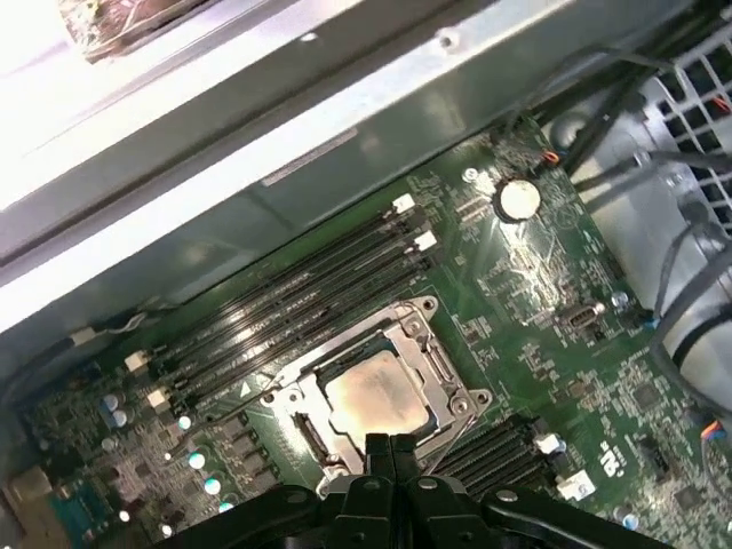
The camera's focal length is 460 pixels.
In terms of distance to the camera, which is greater: pixel (603, 291) or the metal wall at pixel (344, 127)?
Pixel (603, 291)
How far does pixel (379, 439) lie from the point of view of this shot, in centimetres?
14.8 centimetres
How far apart are the metal wall at pixel (344, 127) and pixel (379, 439) in real space, point to point, in centimetres?
10.4 centimetres
Pixel (613, 58) — depth, in centimetres?
23.6 centimetres
Find out if pixel (594, 125) is farther than 13 centimetres from the camera
Return a boolean.
True
i need the depth for pixel (119, 96)
Use centimetres.
25.1 centimetres
Estimate how far from the lens pixel (641, 119) is. Use centimetres.
25.0 centimetres
In three-dimensional space, how far apart are pixel (594, 125) and pixel (119, 96), in centimetres?
26.1 centimetres
